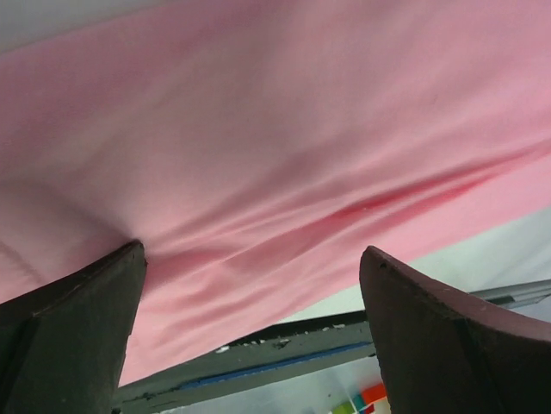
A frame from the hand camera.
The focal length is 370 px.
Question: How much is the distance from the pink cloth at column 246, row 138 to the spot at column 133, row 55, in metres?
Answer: 0.046m.

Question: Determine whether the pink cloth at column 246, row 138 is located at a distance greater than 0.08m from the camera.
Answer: Yes.

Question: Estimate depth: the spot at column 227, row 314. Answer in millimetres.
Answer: 223mm.

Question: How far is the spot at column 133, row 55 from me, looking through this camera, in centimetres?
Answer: 9.0cm.

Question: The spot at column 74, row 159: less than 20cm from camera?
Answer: Yes.

